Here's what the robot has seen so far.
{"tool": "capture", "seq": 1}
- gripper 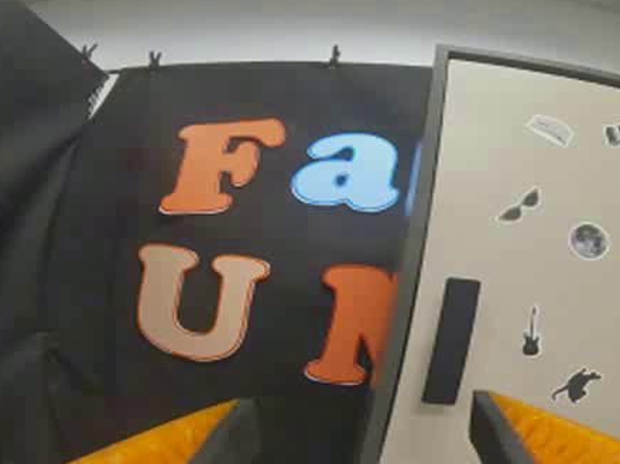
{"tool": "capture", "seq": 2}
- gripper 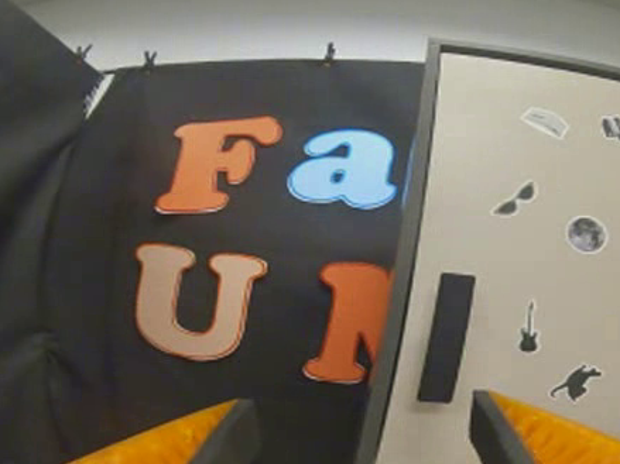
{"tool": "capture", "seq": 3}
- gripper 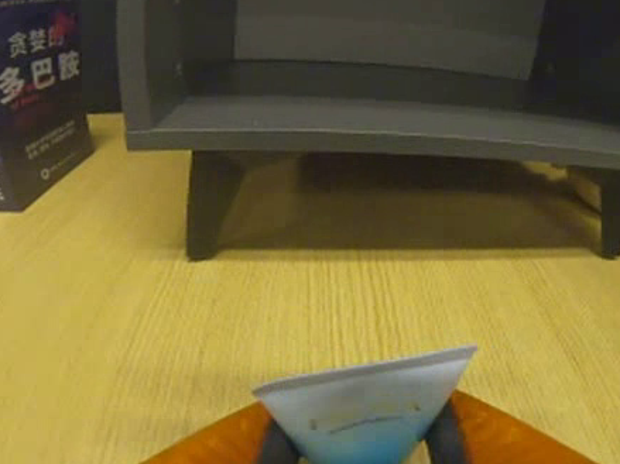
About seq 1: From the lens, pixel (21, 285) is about 1.1 m away.
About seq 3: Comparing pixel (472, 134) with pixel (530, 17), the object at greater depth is pixel (530, 17).
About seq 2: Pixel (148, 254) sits 1.3 m from the camera.
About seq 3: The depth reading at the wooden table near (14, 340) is 0.2 m.
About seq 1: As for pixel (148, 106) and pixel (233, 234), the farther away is pixel (148, 106).
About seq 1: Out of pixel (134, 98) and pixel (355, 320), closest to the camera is pixel (355, 320).
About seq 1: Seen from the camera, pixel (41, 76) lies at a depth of 1.2 m.
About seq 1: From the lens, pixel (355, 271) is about 1.1 m away.
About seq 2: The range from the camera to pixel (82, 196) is 1.3 m.
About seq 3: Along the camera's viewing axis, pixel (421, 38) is 0.4 m out.
